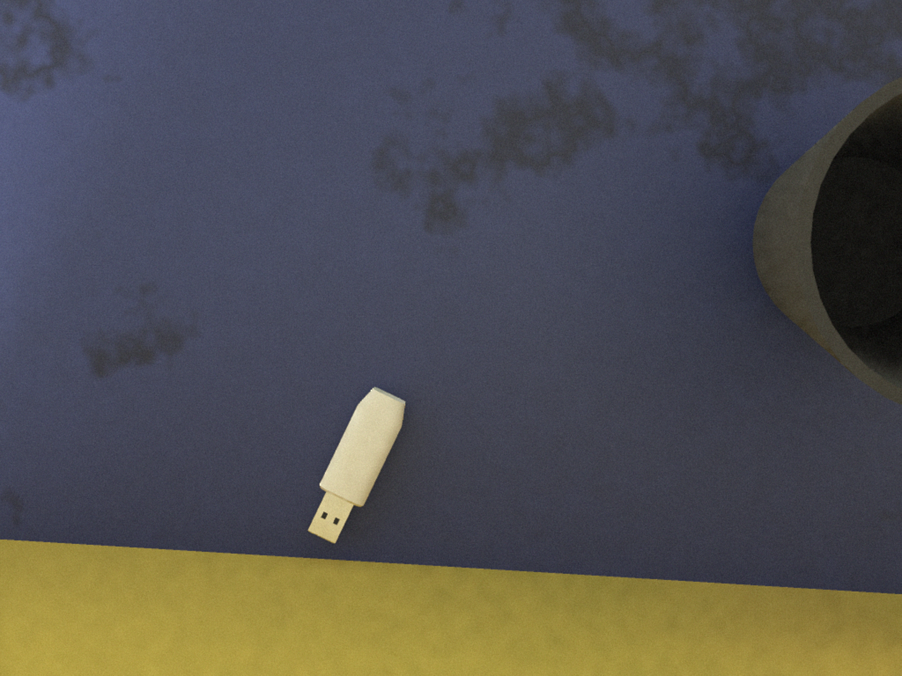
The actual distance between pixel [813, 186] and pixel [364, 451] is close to 0.15 m.
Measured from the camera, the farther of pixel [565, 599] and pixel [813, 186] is pixel [565, 599].
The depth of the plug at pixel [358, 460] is 0.45 m.
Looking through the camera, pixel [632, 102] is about 0.46 m away.
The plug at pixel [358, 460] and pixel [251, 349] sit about 0.04 m from each other.
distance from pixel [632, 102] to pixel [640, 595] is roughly 0.13 m
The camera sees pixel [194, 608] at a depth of 0.39 m.
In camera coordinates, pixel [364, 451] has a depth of 0.45 m.
